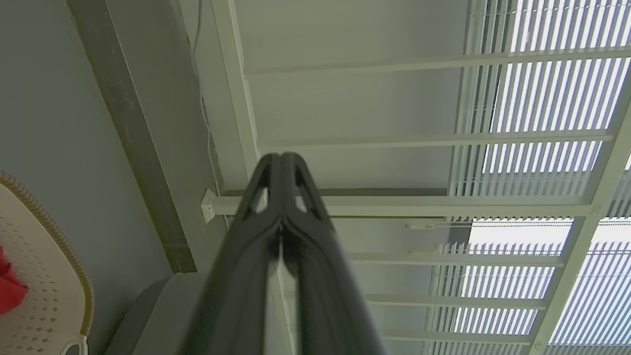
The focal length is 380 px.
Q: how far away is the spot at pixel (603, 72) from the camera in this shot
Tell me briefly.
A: Roughly 837 mm.
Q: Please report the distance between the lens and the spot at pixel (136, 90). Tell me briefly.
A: 678 mm.
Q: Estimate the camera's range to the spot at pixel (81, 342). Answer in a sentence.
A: That's 448 mm.
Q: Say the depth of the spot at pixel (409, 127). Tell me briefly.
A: 1062 mm or so.
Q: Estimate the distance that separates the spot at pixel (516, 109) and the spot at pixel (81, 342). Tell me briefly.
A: About 946 mm apart.
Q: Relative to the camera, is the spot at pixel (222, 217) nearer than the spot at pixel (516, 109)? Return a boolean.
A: false
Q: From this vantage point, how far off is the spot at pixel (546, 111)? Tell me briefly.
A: Approximately 894 mm.
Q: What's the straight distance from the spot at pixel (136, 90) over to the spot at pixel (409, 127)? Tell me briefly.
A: Around 713 mm, point to point.
